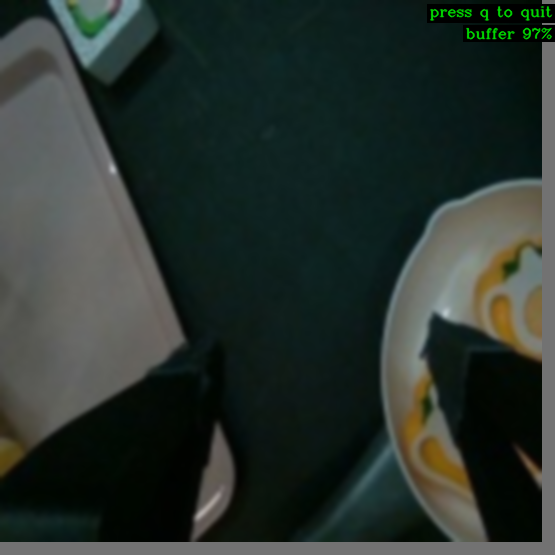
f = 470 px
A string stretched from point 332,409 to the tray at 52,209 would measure 17.0 centimetres.
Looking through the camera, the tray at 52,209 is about 26.1 centimetres away.
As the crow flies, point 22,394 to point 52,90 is 12.6 centimetres.
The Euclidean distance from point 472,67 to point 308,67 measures 7.7 centimetres.
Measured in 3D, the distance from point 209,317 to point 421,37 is 14.4 centimetres.
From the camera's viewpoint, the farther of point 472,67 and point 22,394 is point 22,394.
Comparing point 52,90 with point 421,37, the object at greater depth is point 52,90.
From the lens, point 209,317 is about 23.6 centimetres away.
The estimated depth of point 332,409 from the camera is 21.9 centimetres.
